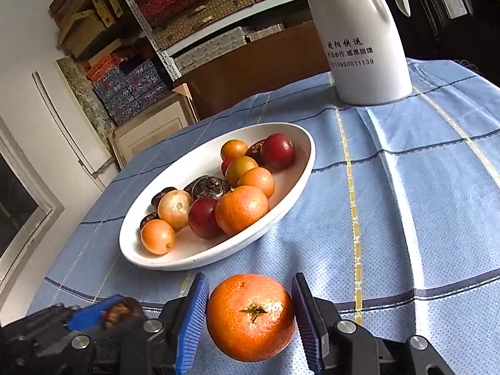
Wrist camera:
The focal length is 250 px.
[request] If you cut the photo in half but wanted to keep the white jug, which half would you keep, left or right?
[reply] right
[request] If the orange at <243, 206> had been mistakenly moved to exactly where the white jug is, which way would it need to go back in the image, left or right?
[reply] left
